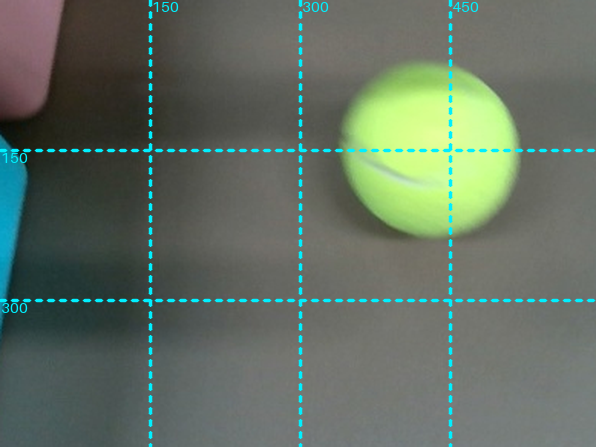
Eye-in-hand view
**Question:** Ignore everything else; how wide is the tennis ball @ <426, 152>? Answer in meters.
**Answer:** 0.074 meters

